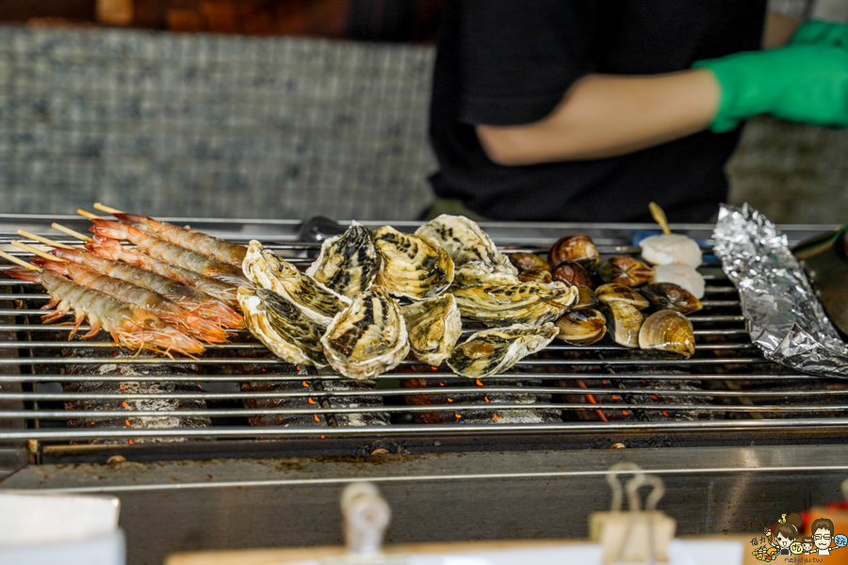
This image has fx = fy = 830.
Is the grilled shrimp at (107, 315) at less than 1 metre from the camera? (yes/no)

yes

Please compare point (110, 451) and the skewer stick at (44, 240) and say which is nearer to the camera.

point (110, 451)

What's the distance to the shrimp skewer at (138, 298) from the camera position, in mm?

617 millimetres

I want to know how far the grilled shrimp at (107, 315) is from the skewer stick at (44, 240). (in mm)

98 millimetres

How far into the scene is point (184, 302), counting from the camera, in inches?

24.2 inches

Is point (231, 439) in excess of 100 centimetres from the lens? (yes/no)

no

